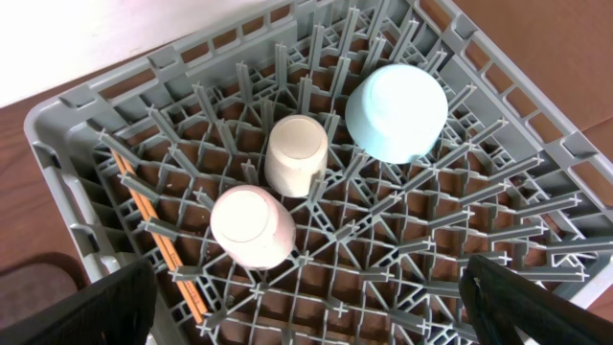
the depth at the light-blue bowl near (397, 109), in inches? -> Maybe 13.2in.
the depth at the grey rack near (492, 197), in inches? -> Maybe 15.4in.
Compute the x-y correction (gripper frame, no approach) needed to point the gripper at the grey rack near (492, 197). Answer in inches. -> To center the grey rack near (492, 197) on the tool axis, the gripper moves 9.3in to the right and 4.8in down.
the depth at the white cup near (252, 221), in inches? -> Maybe 9.9in.
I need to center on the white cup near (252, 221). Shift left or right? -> The answer is left.
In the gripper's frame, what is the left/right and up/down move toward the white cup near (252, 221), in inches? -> The gripper should go 1.7in to the left and 2.8in down.
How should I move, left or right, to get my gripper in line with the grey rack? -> Right, that's it.
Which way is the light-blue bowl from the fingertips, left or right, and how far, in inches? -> 3.9in to the right or so.
